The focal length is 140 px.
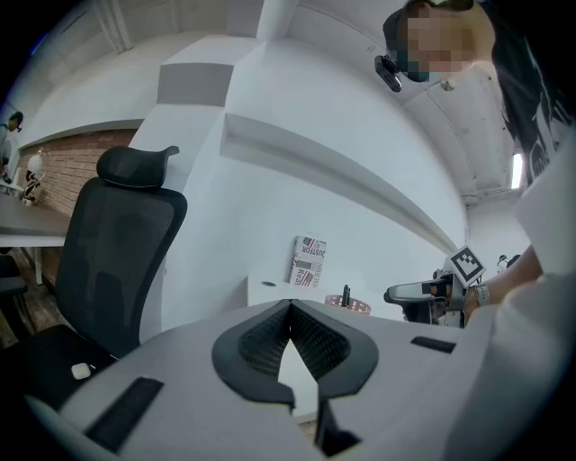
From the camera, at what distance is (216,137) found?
20.48 inches

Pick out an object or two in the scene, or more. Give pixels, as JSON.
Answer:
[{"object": "holder", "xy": [352, 306]}]

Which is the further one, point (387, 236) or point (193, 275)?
point (387, 236)

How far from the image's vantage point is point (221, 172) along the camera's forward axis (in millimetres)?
630

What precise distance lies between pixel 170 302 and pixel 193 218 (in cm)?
37.2

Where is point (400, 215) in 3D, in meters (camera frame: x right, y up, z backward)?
(1.018, 0.136, -1.036)

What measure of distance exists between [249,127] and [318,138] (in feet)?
1.179

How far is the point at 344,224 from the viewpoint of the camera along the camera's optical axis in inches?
32.40

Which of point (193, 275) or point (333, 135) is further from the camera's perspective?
point (333, 135)

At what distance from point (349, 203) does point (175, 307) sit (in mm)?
1136

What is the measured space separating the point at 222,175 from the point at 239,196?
0.150 meters

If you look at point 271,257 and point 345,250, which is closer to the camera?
point 271,257

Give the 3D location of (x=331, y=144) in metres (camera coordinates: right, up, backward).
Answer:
(0.233, 0.466, -0.645)

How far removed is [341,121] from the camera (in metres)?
0.687

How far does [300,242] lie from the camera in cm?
69.6

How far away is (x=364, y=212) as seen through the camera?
0.886m

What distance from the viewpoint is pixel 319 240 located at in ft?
2.396

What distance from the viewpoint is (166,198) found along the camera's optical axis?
29.6 centimetres
